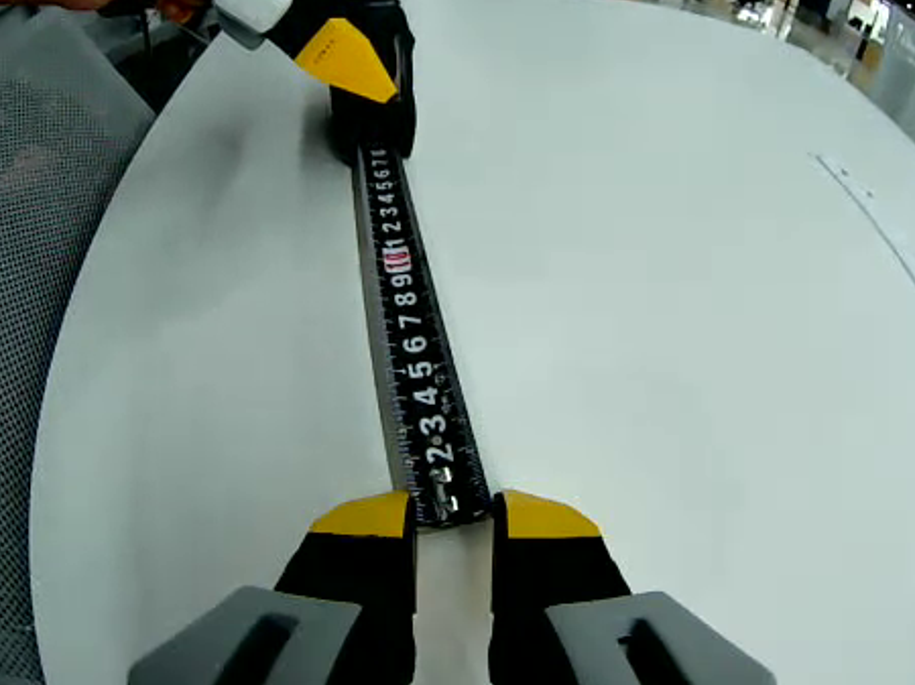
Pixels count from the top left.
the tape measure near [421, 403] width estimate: 2.6 cm
